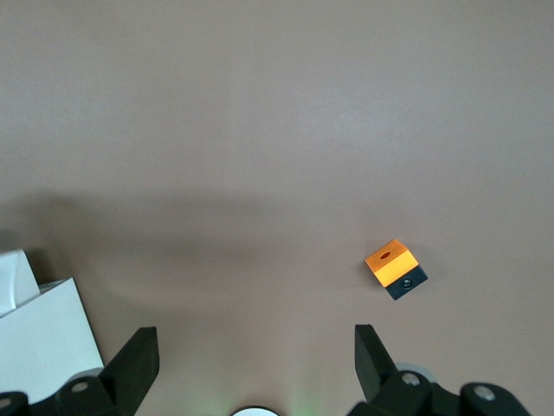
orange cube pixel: 395,269
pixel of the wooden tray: no wooden tray in this image
